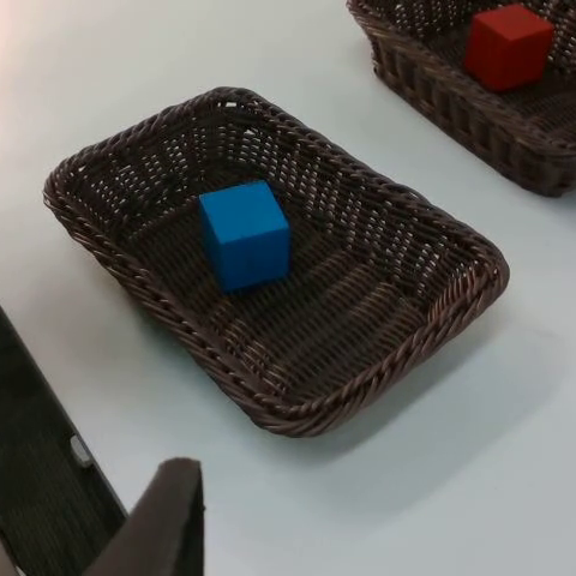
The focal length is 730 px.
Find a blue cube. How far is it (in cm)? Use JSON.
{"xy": [245, 233], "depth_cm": 47.5}
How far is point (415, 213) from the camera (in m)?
0.481
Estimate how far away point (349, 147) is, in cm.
63.1
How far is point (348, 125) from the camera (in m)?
0.652
